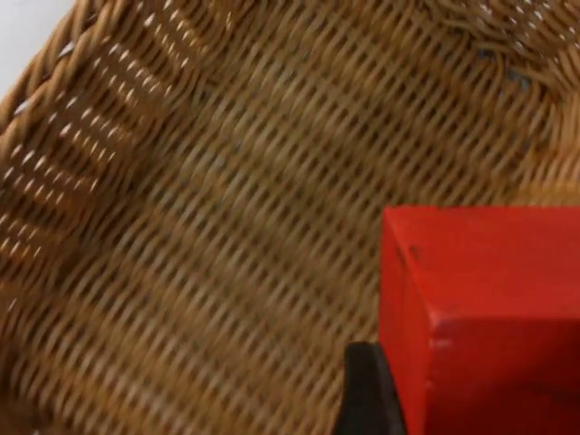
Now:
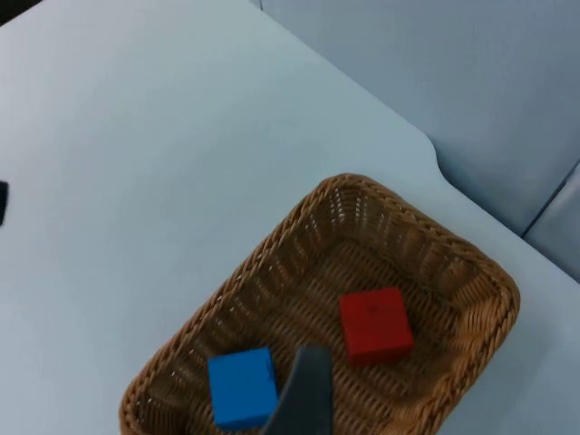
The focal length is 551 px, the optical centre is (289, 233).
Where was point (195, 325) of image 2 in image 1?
out of view
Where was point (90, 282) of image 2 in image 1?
out of view
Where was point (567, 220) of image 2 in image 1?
out of view
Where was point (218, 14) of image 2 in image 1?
out of view
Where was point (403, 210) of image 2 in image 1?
out of view
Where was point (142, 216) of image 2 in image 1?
out of view
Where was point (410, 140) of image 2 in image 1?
out of view
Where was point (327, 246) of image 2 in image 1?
out of view
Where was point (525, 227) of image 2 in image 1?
out of view
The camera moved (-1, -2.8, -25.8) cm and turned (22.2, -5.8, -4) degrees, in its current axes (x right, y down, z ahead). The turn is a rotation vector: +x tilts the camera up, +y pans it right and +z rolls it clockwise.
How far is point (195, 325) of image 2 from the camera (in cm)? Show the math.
Match in image 1: out of view, so can't triangulate
Estimated depth ~ 43.9 cm
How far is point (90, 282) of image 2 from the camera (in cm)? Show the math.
Match in image 1: out of view, so can't triangulate
Estimated depth ~ 52.9 cm
